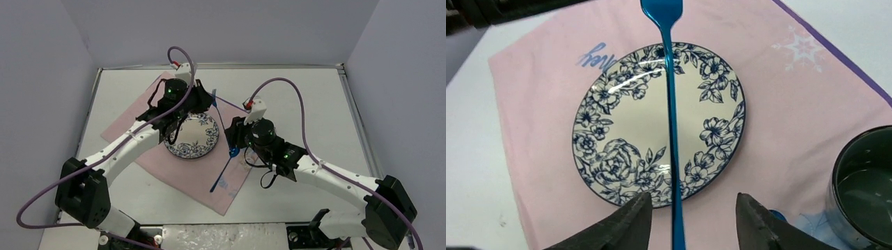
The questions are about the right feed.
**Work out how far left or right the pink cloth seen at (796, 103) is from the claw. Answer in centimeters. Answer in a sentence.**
The TCP must translate sideways to align with the pink cloth seen at (796, 103), by 11.3cm right.

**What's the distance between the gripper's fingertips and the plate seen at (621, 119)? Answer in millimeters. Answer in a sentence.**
The gap from the gripper tips to the plate seen at (621, 119) is around 266mm.

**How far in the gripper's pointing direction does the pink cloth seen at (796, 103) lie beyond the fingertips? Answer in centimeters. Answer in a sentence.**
To be level with the pink cloth seen at (796, 103), the gripper must still advance 18.3cm.

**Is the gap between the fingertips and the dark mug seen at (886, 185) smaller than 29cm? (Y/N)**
Y.

